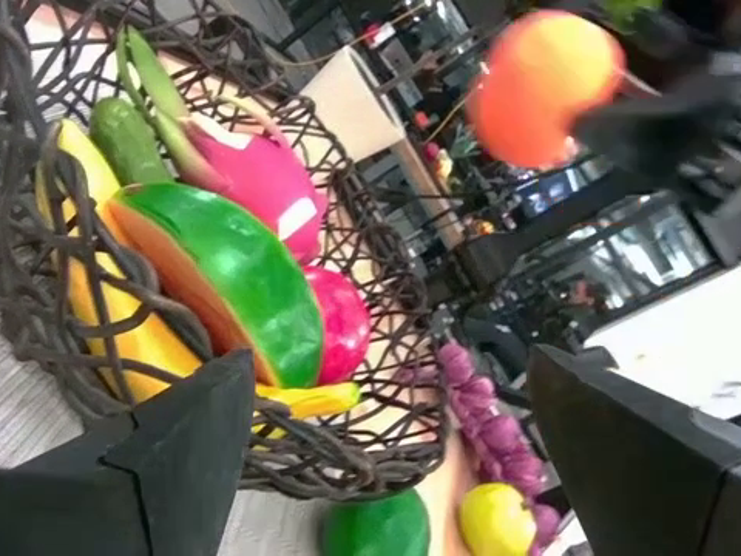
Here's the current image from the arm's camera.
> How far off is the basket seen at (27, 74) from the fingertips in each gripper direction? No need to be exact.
10 centimetres left, 6 centimetres up and 5 centimetres forward to reach the basket.
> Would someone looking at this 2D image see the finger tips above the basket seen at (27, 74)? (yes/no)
No.
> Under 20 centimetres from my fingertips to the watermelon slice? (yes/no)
yes
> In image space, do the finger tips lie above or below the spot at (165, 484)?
The finger tips appear above the spot at (165, 484) in the picture.
